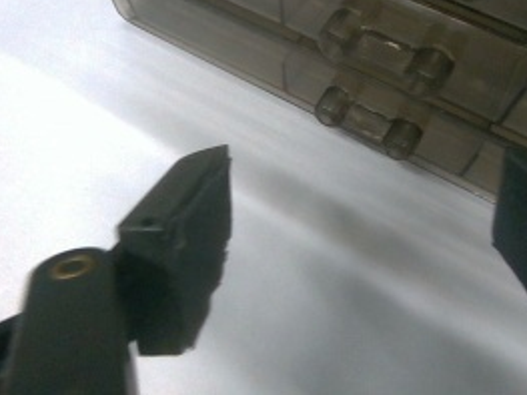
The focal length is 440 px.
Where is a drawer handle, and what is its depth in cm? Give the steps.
Pixel: (353, 43)
Endpoints: (323, 27), (443, 81)
Apparent size = √((443 - 323)² + (81 - 27)²) = 132 px
Real size ≈ 3.7 cm
Depth = focal length × real size / apparent size = 440 × 3.7 / 132 = 12.3 cm
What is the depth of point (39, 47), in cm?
18.0
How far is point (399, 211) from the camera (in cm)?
15.2
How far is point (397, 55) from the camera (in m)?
0.12
